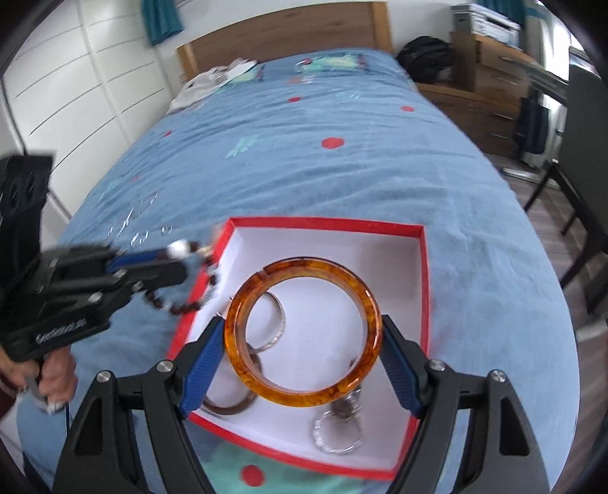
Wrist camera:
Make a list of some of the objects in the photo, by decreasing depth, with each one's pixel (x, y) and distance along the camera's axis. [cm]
- white cloth: [203, 84], 105.7 cm
- white red-edged box: [323, 333], 19.6 cm
- brown bangle: [249, 400], 16.8 cm
- silver bangle: [319, 442], 14.0 cm

